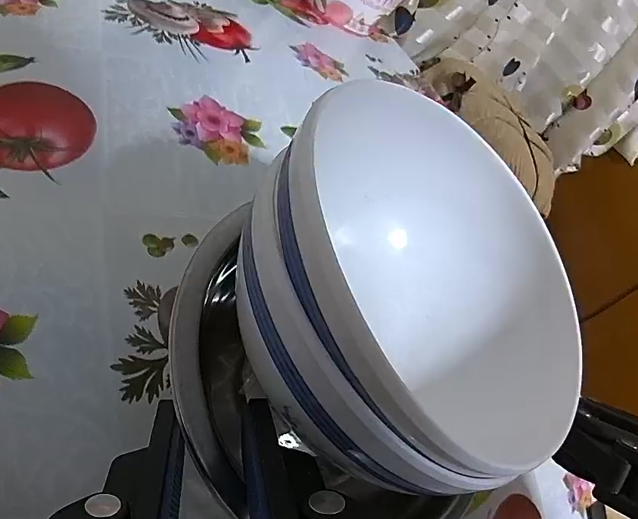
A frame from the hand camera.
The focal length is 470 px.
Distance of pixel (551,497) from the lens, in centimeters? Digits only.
25.7
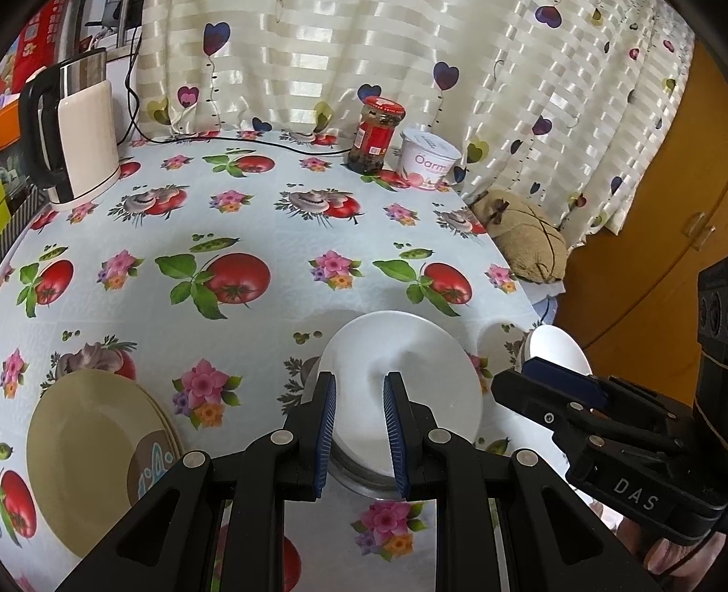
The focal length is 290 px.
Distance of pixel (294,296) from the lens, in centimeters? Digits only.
27.2
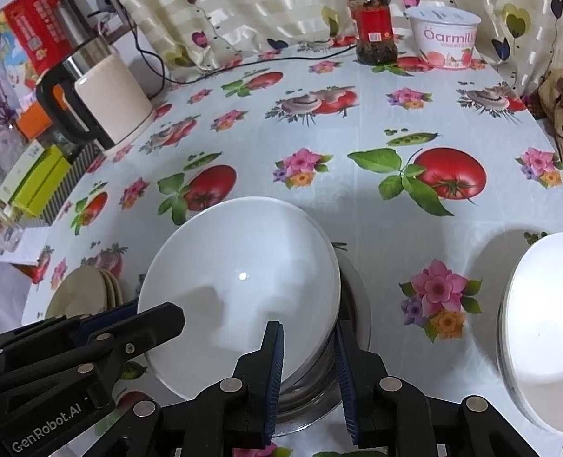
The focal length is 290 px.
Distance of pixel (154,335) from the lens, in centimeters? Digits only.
12.4
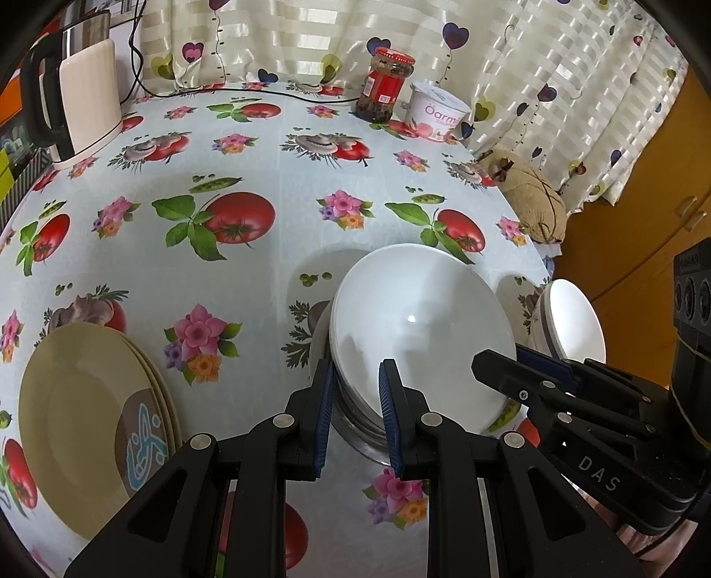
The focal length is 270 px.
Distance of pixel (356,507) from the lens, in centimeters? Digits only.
14.0
